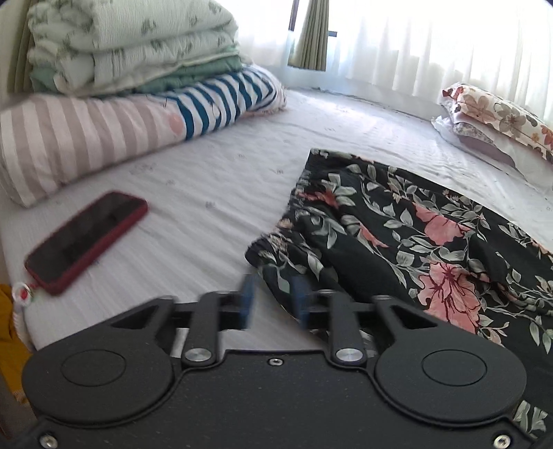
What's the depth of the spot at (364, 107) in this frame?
125.6 cm from the camera.

